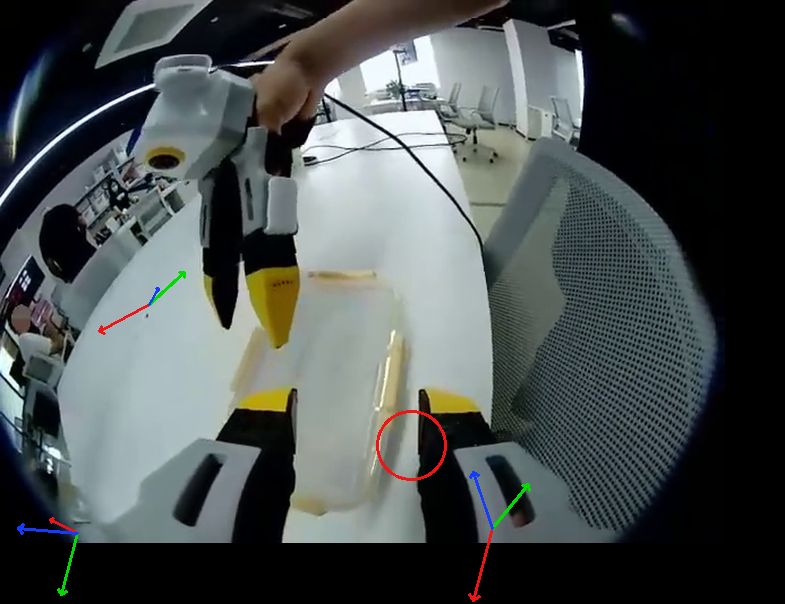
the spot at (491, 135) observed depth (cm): 347.0
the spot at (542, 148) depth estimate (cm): 16.7
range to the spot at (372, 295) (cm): 27.6
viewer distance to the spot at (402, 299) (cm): 26.3
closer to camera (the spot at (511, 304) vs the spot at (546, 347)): spot at (546, 347)
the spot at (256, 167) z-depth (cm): 11.1
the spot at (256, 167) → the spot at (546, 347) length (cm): 26.2
